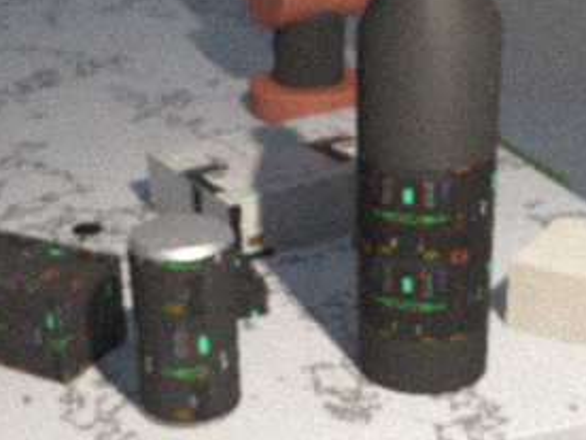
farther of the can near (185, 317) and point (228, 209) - point (228, 209)
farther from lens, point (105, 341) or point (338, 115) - point (338, 115)
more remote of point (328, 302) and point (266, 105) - point (266, 105)
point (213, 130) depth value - 51 inches
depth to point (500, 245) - 39 inches
